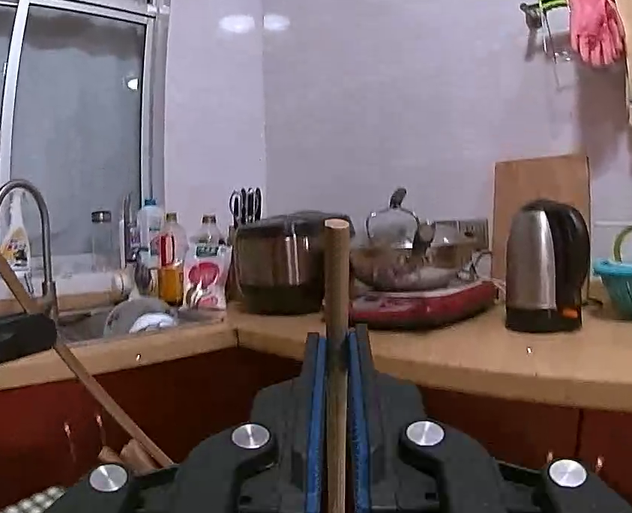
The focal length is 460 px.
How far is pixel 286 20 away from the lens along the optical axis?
5.469ft

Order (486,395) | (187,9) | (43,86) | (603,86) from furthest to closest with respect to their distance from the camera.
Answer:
(187,9), (43,86), (603,86), (486,395)

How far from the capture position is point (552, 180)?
99.7cm

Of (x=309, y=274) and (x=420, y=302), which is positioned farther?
(x=309, y=274)

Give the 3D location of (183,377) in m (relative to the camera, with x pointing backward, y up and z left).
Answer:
(-0.906, -0.253, 0.276)

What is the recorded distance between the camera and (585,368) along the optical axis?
52.4 cm

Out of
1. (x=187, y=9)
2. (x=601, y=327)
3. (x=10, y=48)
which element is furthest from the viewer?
(x=187, y=9)

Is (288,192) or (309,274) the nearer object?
(309,274)

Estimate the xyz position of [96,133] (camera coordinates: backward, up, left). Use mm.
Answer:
(-1483, 432, 797)

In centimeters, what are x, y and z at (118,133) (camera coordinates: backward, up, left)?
(-154.1, 44.2, 73.0)

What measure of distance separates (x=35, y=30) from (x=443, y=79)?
4.634 ft

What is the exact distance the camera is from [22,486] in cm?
62.6

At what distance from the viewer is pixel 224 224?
1391 millimetres

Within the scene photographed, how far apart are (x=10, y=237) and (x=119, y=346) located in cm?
65.6

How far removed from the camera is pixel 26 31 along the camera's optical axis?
124.6 cm

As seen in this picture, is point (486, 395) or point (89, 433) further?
point (89, 433)

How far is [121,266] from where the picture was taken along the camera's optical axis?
1.34 metres

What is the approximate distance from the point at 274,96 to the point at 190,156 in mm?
434

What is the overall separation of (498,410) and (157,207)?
1228 millimetres

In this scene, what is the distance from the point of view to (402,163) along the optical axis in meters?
1.34

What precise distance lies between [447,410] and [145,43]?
162.5 centimetres

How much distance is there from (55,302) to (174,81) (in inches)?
34.31

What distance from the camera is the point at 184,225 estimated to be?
1354mm
